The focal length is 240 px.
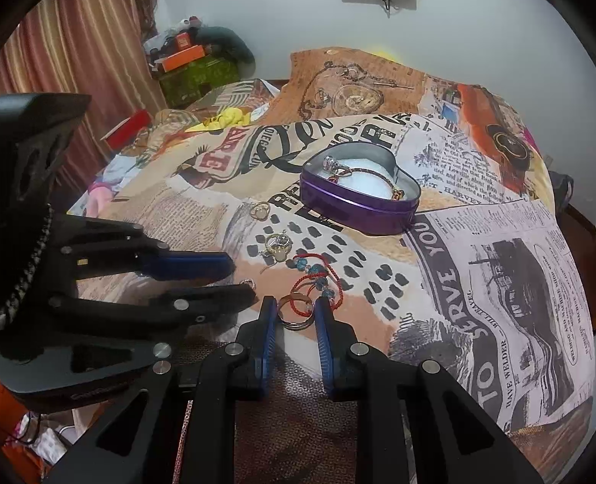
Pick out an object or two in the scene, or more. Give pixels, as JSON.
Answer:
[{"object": "ring", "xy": [295, 319]}]

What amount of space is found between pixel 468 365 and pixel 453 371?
0.012 m

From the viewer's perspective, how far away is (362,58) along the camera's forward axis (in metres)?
0.519

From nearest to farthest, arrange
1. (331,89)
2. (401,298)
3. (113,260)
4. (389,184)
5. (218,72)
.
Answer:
1. (113,260)
2. (401,298)
3. (389,184)
4. (331,89)
5. (218,72)

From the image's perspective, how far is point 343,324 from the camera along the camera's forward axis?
95 mm

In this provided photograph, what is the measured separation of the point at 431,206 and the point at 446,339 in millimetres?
136

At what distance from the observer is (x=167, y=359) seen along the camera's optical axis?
0.226 ft

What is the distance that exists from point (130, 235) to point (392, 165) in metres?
0.229

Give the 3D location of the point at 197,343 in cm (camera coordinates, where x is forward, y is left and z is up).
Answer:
(11.3, 5.5, -5.6)

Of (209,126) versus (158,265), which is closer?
(158,265)

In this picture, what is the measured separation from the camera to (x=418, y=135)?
26.3cm

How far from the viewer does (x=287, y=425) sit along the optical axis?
0.079m

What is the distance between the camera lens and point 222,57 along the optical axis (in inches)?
47.28

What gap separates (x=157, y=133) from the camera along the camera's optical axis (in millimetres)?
743

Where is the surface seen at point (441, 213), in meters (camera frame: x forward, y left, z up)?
(0.195, -0.137, 0.028)

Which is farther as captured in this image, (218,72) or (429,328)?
(218,72)

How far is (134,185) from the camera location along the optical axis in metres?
0.307

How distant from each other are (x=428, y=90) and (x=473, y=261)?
53.3cm
